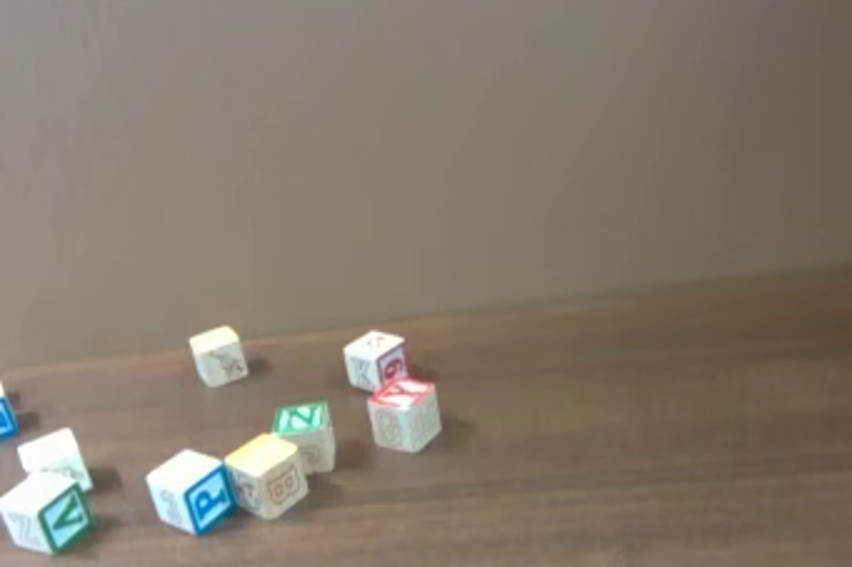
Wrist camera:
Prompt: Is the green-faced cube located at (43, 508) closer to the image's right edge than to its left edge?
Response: no

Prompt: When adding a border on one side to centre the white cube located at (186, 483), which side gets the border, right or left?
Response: left

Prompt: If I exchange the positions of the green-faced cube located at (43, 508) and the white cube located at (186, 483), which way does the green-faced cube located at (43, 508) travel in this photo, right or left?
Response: right

